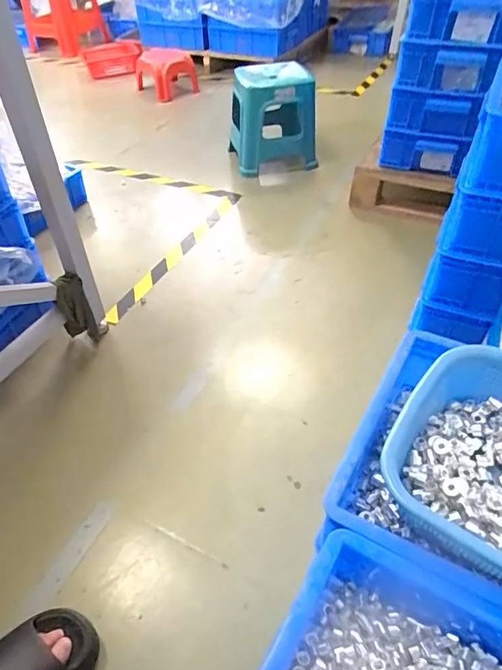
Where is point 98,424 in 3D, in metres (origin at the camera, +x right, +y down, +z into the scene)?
(-0.326, 0.191, 0.952)

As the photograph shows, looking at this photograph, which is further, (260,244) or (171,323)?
(260,244)

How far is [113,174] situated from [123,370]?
0.999m

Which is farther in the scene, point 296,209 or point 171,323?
point 296,209

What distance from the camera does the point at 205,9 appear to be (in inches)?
85.02

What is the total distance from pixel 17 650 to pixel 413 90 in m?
1.453

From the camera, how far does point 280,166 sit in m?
1.706

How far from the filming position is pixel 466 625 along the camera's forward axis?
42.2cm

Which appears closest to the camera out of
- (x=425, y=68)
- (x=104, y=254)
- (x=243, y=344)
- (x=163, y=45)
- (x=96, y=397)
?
(x=96, y=397)

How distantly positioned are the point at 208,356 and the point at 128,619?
56.1 cm

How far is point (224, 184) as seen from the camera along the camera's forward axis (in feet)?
5.367

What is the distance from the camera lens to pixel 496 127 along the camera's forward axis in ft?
2.160

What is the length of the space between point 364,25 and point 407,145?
5.028 feet

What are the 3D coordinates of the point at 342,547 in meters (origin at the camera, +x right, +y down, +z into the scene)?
(0.086, 0.201, 0.433)

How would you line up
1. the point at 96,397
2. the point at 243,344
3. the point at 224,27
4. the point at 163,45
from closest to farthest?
the point at 96,397, the point at 243,344, the point at 224,27, the point at 163,45

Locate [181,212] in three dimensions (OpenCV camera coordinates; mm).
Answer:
(-221, -383, 1465)

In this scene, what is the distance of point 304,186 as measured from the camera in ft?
5.491

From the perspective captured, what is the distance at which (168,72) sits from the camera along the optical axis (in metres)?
2.179

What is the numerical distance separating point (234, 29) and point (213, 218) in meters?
1.289

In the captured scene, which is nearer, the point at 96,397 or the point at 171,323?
the point at 96,397

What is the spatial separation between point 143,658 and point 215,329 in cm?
69.0

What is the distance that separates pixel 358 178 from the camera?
146.5 centimetres

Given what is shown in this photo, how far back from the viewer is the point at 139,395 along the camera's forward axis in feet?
3.273
